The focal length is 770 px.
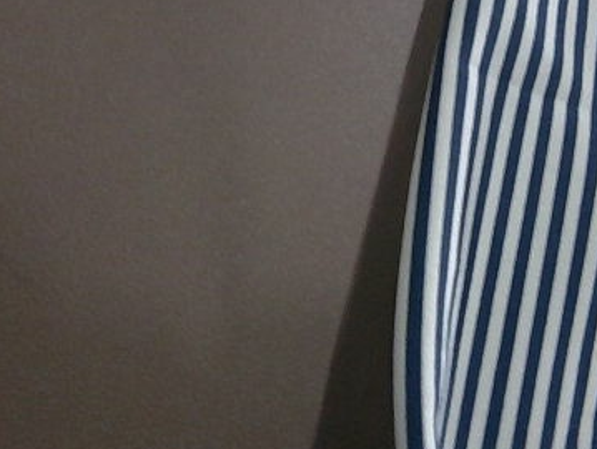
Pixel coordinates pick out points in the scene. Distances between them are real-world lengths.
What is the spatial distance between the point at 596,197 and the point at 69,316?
4.93 inches

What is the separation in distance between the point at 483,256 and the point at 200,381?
0.228ft

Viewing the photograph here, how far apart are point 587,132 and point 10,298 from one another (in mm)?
137

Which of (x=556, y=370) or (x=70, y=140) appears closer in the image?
(x=70, y=140)

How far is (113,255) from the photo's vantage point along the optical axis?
0.153 metres

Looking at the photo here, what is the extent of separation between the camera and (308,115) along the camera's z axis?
0.168 meters

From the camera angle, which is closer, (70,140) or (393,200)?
(70,140)

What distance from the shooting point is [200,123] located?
0.160m

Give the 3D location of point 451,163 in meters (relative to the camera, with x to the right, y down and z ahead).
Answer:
(0.035, -0.014, 0.176)

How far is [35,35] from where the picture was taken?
0.152m

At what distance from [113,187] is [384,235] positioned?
0.191ft

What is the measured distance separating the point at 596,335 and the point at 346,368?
0.066m

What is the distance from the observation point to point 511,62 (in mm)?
185

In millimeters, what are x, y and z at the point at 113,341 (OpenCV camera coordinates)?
(-34, 22, 152)

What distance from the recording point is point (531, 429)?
179 millimetres

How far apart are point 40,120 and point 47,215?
18 mm

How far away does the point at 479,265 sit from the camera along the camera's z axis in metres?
0.178

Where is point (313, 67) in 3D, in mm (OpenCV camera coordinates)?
(3, -35, 169)

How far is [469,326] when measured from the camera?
0.577 feet

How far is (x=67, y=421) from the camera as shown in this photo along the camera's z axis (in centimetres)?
14.8

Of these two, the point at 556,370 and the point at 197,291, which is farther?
the point at 556,370
